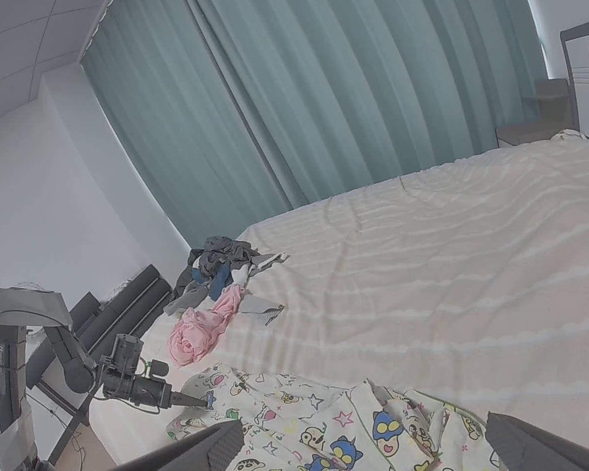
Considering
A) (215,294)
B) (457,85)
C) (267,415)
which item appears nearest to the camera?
(267,415)

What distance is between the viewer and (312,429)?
11.11 inches

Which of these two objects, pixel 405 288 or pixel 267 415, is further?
pixel 405 288

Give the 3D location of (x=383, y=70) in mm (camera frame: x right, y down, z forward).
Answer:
(420, -903, 1263)

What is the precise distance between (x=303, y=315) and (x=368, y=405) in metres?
0.34

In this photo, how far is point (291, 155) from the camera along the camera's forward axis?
1.78 m

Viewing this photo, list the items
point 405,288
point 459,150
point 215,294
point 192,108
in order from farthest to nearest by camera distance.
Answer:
point 192,108 > point 459,150 > point 215,294 > point 405,288

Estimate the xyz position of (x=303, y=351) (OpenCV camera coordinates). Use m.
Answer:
(0.011, 0.226, 0.479)

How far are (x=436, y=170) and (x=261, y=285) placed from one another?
87.9 cm

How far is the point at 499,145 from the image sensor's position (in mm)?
1175

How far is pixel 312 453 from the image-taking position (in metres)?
0.26

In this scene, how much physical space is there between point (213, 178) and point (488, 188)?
6.675 feet

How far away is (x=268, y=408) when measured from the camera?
357mm

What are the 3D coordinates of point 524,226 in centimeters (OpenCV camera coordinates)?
(42.6, -4.0, 37.4)

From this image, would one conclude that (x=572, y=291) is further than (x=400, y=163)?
No

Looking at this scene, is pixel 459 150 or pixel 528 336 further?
pixel 459 150

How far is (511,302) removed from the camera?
0.28 metres

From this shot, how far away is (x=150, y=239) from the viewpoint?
2.70 m

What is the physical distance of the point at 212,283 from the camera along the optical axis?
104.3 cm

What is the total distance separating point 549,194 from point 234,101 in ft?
6.13

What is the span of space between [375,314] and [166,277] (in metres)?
2.76

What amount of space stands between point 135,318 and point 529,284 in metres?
2.90

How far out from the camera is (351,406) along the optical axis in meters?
0.28
